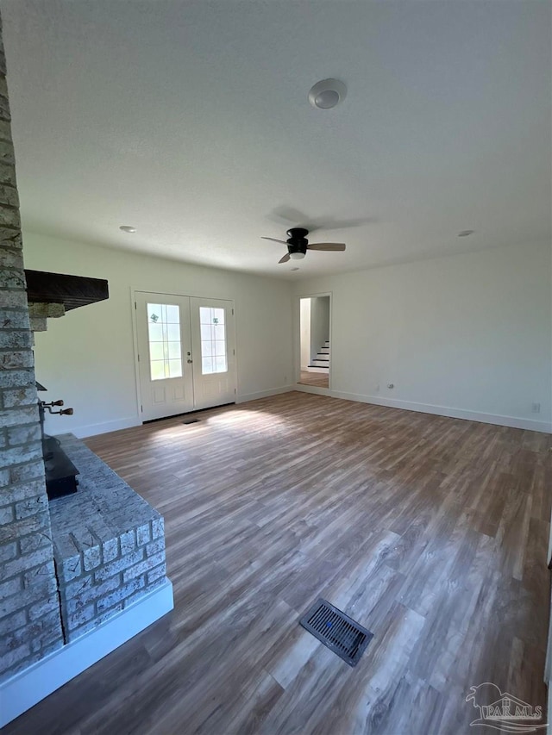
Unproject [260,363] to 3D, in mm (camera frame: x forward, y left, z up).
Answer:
(6289, 333, 95)

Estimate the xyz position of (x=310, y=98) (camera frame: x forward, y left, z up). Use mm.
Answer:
(1470, -176, 1389)

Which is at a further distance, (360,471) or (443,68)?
(360,471)

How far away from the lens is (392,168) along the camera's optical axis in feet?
6.92

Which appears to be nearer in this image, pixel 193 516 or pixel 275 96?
pixel 275 96

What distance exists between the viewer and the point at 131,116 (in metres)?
1.61

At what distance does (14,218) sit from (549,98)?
254cm

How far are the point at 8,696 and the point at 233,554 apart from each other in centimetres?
106

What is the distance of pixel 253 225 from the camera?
3.17 m

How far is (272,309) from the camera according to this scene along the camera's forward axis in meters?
6.41

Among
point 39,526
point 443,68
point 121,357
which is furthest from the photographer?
point 121,357

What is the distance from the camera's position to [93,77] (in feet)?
4.48

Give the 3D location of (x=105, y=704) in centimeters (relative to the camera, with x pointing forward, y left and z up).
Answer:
(110, 66, -130)

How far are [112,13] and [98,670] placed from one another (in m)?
2.68

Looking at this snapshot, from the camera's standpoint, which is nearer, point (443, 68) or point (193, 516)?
point (443, 68)

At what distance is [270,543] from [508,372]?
4336 mm

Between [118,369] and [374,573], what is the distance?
4.04 metres

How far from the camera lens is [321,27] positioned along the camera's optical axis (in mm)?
1136

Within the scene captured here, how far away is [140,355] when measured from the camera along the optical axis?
4422 millimetres

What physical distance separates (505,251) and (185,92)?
4.65m

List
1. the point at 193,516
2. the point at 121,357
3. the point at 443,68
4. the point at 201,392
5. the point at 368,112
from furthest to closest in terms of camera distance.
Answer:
1. the point at 201,392
2. the point at 121,357
3. the point at 193,516
4. the point at 368,112
5. the point at 443,68

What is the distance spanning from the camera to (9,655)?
1053 millimetres

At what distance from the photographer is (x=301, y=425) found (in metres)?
4.42
